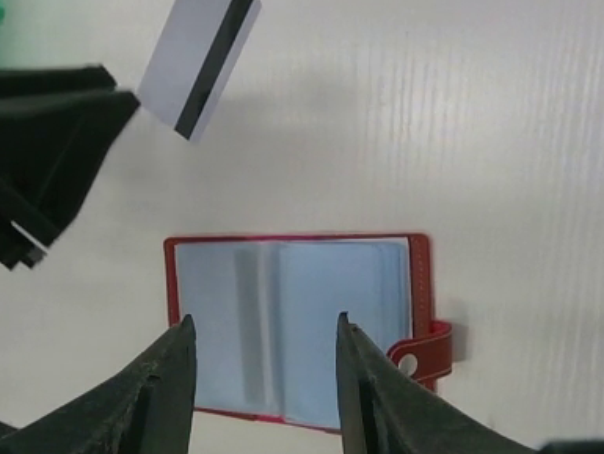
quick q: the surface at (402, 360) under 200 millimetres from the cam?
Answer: No.
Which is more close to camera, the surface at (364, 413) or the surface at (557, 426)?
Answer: The surface at (364, 413).
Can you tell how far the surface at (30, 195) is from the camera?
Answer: 272 millimetres.
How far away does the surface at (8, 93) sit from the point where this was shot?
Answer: 281 millimetres.
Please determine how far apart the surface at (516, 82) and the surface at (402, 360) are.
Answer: 128 millimetres.
